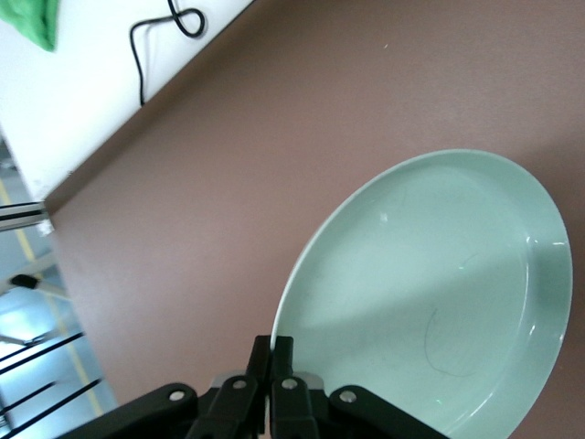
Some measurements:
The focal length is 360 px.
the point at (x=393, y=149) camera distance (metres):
0.367
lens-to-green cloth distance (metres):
0.580
